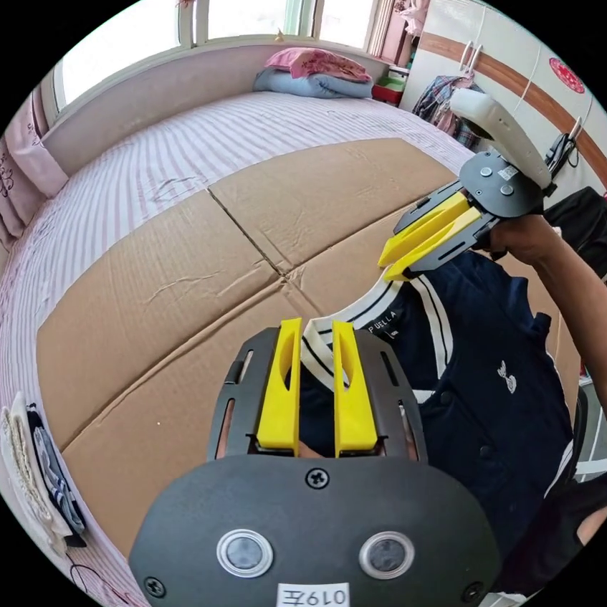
1. At what distance from the camera does the surface at [189, 329] appear (mm)? Reply in plain English.
In camera coordinates, the surface at [189, 329] has a depth of 262 mm.
2. Pick the farther one: the surface at [238, 275] or the surface at [245, 159]. Reply in plain English.
Checking the surface at [238, 275] against the surface at [245, 159], the farther from the camera turns out to be the surface at [245, 159].
3. Tell me how far it is between the surface at [245, 159] and the surface at [435, 406]. Measure in mm. Reply in plain English.
The estimated distance from the surface at [435, 406] to the surface at [245, 159] is 711 mm.
4. Depth-wise, which is further back, the surface at [435, 406] or the surface at [212, 266]? Reply in plain English.
Of the surface at [435, 406] and the surface at [212, 266], the one sitting further away is the surface at [212, 266].
5. How distant is the surface at [402, 335] from the surface at [432, 448] (mm)? Reply in plain English.
From the surface at [432, 448] to the surface at [402, 335] it is 168 mm.
6. Report the depth value at the surface at [432, 448]. Measure in mm. Reply in plain English.
The estimated depth of the surface at [432, 448] from the camera is 192 mm.
7. How far is the surface at [402, 335] from me, looking through this camera (mm)? Reply in plain English.
The distance between the lens and the surface at [402, 335] is 260 mm.
